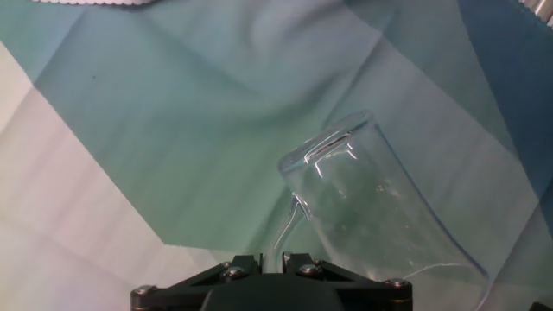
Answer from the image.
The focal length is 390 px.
the spot at pixel (x=301, y=115) z-depth: 356 mm
range to the spot at pixel (x=168, y=15): 348 mm
the spot at pixel (x=298, y=52) camera depth: 357 mm
the spot at pixel (x=327, y=43) range from camera: 360 mm
